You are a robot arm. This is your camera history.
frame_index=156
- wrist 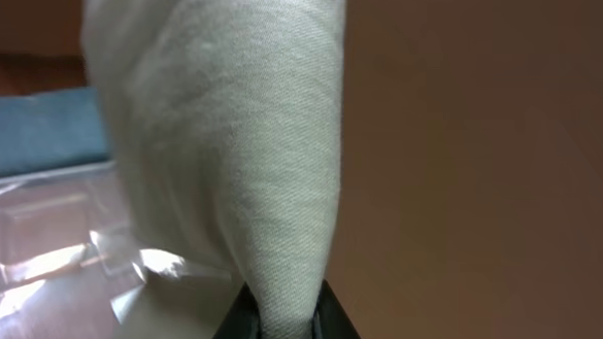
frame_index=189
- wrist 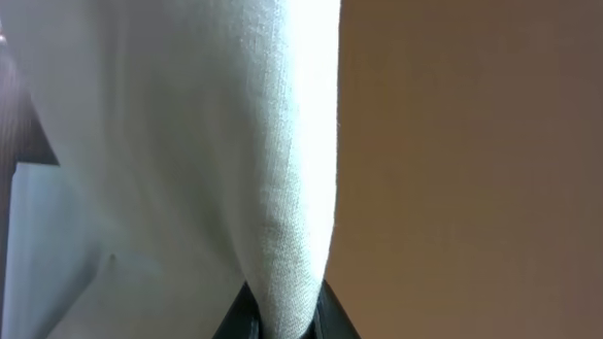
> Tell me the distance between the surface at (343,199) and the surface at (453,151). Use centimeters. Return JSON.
{"value_cm": 12}
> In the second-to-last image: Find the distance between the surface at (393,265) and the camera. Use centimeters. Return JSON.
{"value_cm": 33}
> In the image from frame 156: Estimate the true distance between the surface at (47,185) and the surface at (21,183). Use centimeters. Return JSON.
{"value_cm": 3}
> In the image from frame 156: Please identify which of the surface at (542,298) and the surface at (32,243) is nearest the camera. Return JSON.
{"value": "surface at (542,298)"}
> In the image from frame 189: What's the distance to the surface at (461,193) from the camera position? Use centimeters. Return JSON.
{"value_cm": 31}
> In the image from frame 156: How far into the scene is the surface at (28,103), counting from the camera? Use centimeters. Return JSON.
{"value_cm": 55}
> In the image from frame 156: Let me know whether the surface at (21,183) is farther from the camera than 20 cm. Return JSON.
{"value": true}
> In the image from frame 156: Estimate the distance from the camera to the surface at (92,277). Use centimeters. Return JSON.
{"value_cm": 45}
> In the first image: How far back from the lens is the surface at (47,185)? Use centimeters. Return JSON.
{"value_cm": 51}
